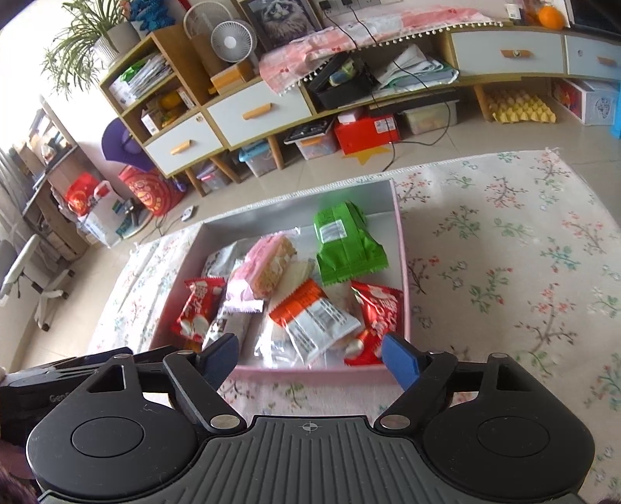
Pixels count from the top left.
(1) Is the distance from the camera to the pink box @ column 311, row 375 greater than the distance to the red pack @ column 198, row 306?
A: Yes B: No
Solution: B: No
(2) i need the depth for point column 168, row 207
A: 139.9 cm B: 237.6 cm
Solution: A: 139.9 cm
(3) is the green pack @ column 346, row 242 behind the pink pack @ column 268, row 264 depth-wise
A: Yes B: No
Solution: B: No
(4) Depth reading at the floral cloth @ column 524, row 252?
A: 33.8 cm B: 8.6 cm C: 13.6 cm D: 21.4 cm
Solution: D: 21.4 cm
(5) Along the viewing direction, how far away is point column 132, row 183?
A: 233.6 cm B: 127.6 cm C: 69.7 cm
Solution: B: 127.6 cm
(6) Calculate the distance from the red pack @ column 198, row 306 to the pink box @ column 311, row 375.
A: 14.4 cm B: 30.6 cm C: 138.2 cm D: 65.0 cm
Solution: A: 14.4 cm
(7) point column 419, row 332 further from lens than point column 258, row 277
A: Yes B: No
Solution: B: No
